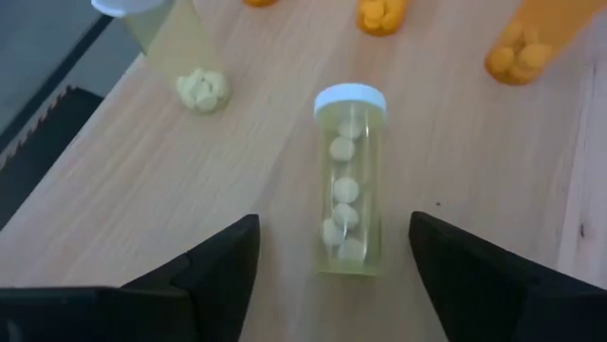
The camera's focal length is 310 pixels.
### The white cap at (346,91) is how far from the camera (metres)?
0.106 metres

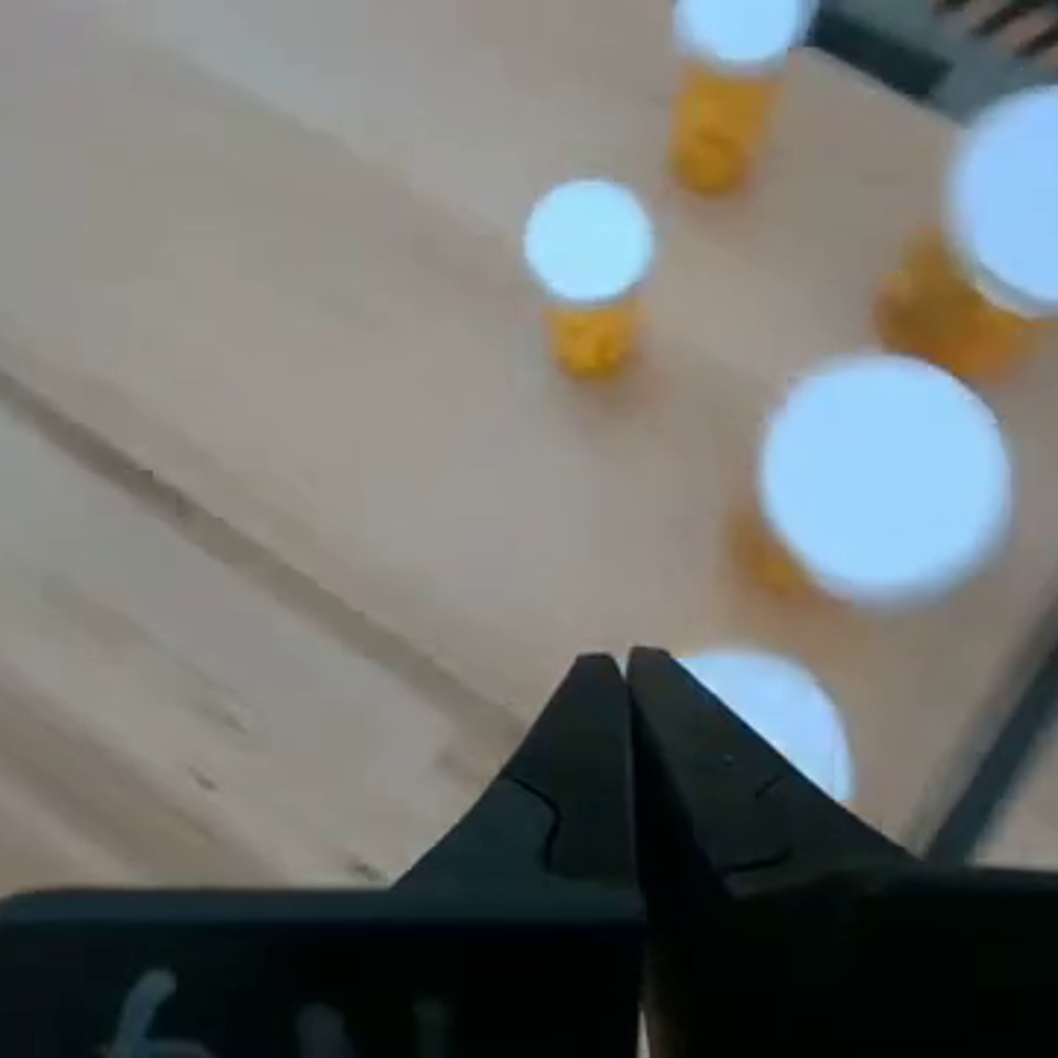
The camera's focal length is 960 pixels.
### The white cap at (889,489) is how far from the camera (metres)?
0.176 metres

